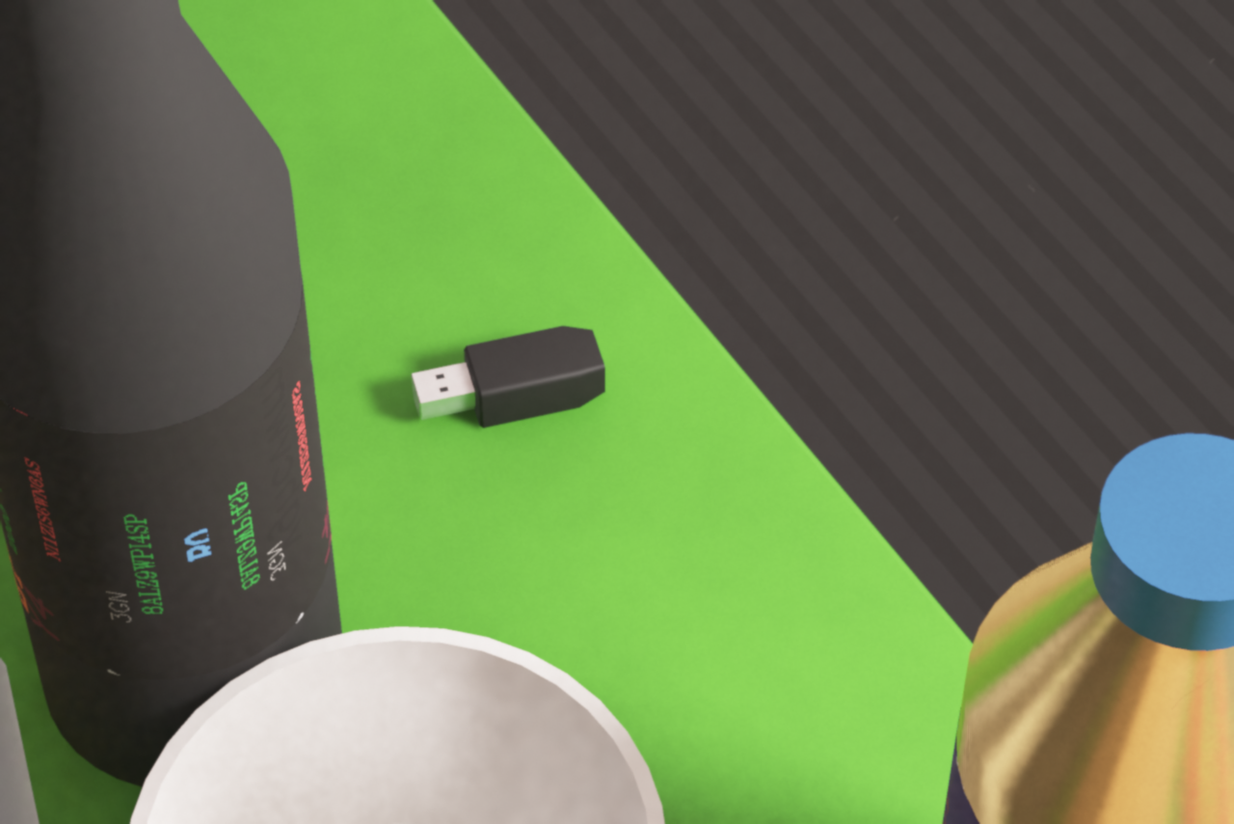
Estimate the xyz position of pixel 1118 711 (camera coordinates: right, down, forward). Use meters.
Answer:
(0.075, 0.045, 0.499)

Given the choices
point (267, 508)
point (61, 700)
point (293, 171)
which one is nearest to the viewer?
point (267, 508)

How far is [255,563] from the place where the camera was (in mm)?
598

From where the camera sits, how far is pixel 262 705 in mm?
623

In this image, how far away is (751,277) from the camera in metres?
1.706

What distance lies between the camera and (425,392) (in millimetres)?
693

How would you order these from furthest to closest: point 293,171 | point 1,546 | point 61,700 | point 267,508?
point 293,171 → point 1,546 → point 61,700 → point 267,508

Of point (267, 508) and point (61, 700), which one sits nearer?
point (267, 508)

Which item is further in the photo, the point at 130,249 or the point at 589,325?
the point at 589,325

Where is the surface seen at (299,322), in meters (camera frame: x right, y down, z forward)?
(-0.054, -0.015, 0.572)

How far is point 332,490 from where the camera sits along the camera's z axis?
27.17 inches

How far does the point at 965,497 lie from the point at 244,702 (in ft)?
3.382

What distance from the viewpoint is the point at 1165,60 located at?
70.83 inches

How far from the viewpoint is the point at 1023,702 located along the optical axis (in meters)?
0.512

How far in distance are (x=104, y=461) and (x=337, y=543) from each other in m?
0.126

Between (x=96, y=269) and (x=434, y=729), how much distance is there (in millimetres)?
143

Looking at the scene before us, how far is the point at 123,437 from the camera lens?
1.824 ft

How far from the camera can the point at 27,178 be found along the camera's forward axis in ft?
1.712

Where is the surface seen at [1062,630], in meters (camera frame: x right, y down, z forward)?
(0.068, 0.033, 0.506)

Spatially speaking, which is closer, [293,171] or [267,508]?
[267,508]

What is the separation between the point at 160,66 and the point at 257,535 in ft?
0.352

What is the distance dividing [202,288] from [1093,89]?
1.298 meters

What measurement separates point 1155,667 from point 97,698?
0.725 feet
